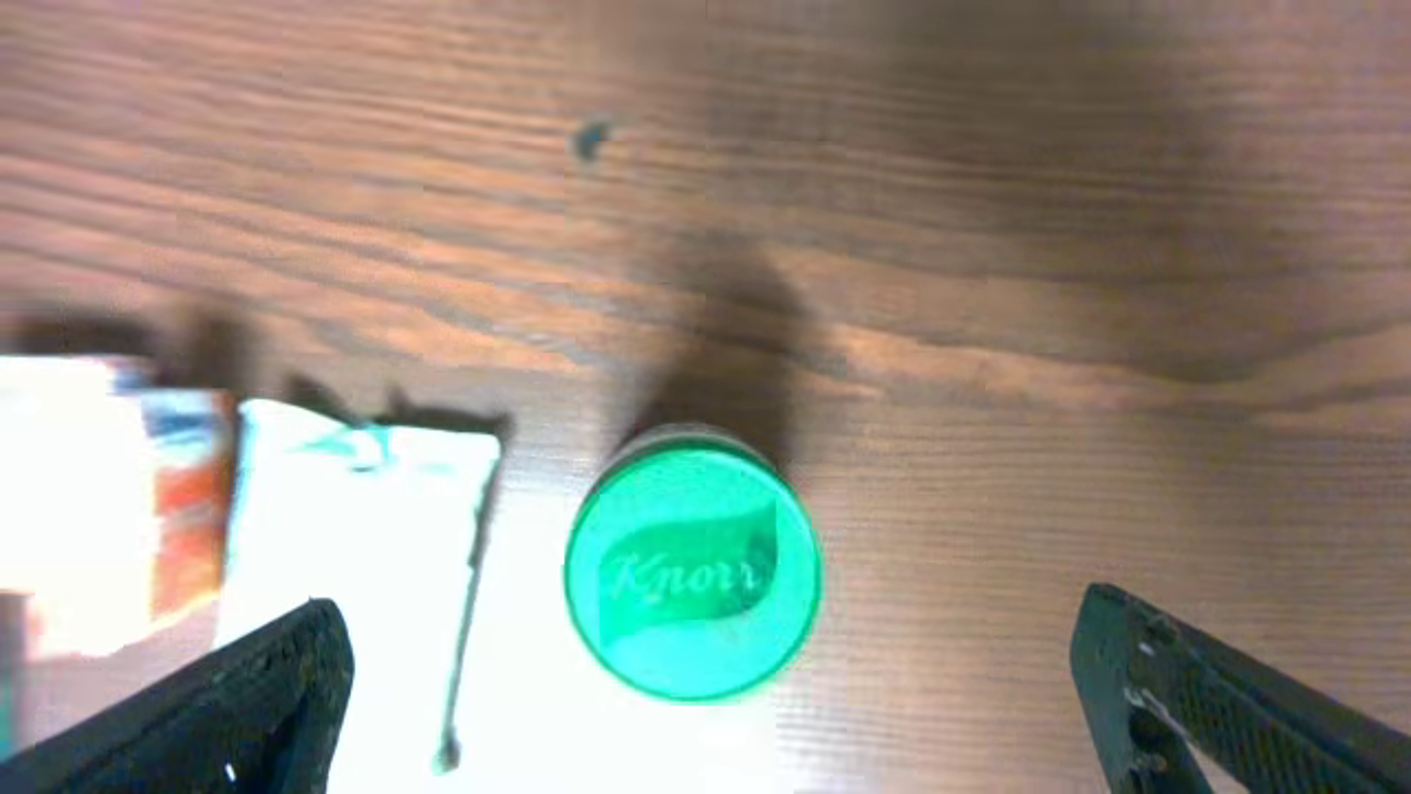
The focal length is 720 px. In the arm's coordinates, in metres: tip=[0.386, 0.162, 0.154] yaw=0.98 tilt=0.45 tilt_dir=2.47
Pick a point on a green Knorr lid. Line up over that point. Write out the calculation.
Green Knorr lid: pixel (693, 570)
Going straight down, the gripper lands at: (687, 540)
Offset right in the image ≈ 0.001 m
Offset up in the image ≈ -0.007 m
Image right, in the arm's axes = (cos(yaw), sin(yaw)) = (cos(0.98), sin(0.98)) = (0.557, 0.830)
Image up, in the arm's axes = (-sin(yaw), cos(yaw)) = (-0.830, 0.557)
Move = offset right × image right + offset up × image up = 0.001 × (0.557, 0.830) + (-0.007) × (-0.830, 0.557) = (0.006, -0.003) m
Target = tip + move = (0.386, 0.162) + (0.006, -0.003) = (0.392, 0.159) m
Distance to move = √(0.006² + (-0.003)²) = 0.007 m
Already lined up (within 0.02 m)? 0.007 < 0.02, so yes
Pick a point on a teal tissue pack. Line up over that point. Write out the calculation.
Teal tissue pack: pixel (364, 574)
Going straight down, the gripper lands at: (687, 540)
Offset right in the image ≈ -0.107 m
Offset up in the image ≈ -0.024 m
Image right, in the arm's axes = (cos(yaw), sin(yaw)) = (cos(0.98), sin(0.98)) = (0.557, 0.830)
Image up, in the arm's axes = (-sin(yaw), cos(yaw)) = (-0.830, 0.557)
Move = offset right × image right + offset up × image up = -0.107 × (0.557, 0.830) + (-0.024) × (-0.830, 0.557) = (-0.040, -0.102) m
Target = tip + move = (0.386, 0.162) + (-0.040, -0.102) = (0.346, 0.060) m
Distance to move = √((-0.040)² + (-0.102)²) = 0.110 m
Already lined up (within 0.02 m)? 0.110 ≥ 0.02, so no
